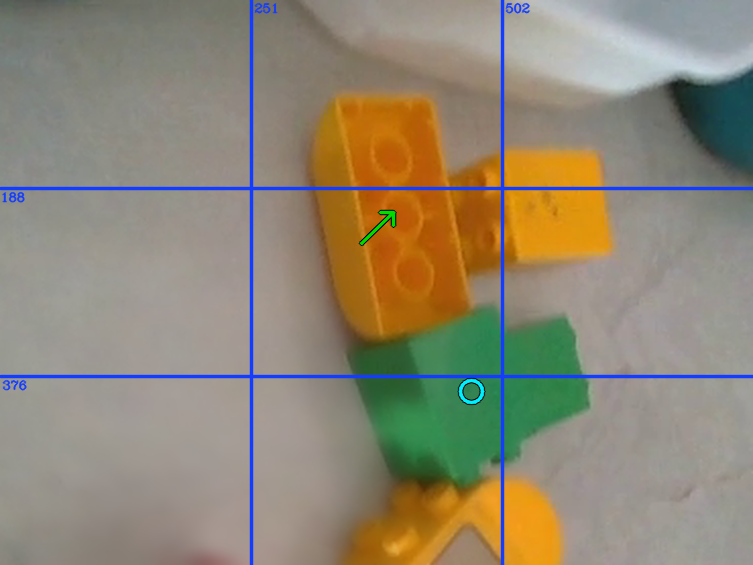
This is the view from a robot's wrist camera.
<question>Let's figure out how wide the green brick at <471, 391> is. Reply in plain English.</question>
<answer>Measured across, the green brick at <471, 391> comes to 4.0 cm.</answer>
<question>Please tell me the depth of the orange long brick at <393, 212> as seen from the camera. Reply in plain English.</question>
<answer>From where the picture was taken, the orange long brick at <393, 212> is about 21.6 cm away.</answer>
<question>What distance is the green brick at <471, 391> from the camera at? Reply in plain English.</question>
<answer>The green brick at <471, 391> appears at a camera distance of 21.1 cm.</answer>
